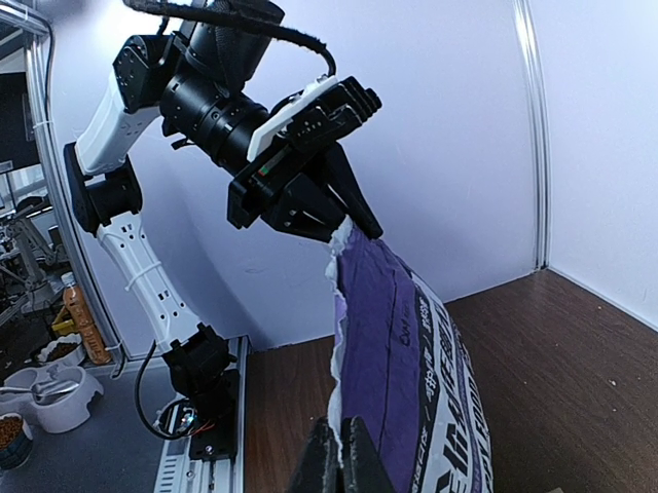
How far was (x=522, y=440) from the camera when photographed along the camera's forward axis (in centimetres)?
34.2

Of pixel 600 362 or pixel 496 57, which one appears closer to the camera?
pixel 600 362

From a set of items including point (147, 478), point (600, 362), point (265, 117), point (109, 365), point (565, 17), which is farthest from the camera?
point (109, 365)

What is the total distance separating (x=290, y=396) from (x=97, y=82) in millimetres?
652

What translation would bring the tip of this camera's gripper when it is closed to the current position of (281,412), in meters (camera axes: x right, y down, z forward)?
(-0.082, 0.198, 0.388)

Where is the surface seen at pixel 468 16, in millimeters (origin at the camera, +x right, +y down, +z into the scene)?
(277, -471, 579)

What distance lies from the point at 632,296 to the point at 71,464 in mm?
1041

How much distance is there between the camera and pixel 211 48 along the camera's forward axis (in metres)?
0.211

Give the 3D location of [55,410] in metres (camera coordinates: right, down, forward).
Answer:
(-0.495, 0.295, 0.430)

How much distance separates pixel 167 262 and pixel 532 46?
898mm

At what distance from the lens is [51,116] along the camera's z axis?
48.9 centimetres

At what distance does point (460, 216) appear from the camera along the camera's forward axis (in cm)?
70.5

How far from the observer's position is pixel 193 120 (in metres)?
0.238

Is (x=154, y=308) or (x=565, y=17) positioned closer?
(x=154, y=308)

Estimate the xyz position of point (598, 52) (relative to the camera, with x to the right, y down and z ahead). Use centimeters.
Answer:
(49.4, -35.8, 45.1)

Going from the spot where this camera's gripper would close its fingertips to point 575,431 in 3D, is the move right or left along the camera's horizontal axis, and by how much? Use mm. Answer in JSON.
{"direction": "right", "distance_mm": 302}

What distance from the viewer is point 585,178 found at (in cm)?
58.4

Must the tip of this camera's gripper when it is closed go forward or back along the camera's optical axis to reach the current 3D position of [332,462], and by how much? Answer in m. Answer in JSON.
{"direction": "back", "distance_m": 0.023}

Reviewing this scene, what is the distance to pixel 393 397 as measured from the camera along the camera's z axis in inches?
5.13

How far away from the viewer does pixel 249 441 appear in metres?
0.428

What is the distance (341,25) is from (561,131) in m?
0.509

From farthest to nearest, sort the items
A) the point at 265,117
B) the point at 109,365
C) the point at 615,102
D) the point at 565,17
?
the point at 109,365, the point at 565,17, the point at 615,102, the point at 265,117

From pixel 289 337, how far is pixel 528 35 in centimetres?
85.5

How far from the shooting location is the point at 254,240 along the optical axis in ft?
2.115

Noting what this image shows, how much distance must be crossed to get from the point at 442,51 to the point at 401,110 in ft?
0.512

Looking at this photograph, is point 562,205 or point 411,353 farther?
point 562,205

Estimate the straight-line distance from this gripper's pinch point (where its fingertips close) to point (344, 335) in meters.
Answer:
0.044
